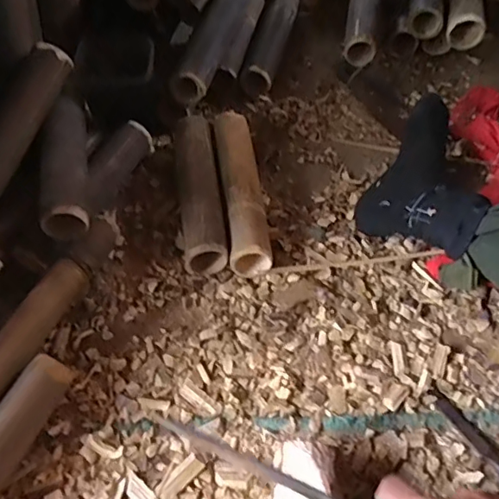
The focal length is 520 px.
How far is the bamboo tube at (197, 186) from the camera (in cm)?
74.6
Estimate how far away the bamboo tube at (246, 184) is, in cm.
74.9
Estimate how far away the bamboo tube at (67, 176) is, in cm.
69.8
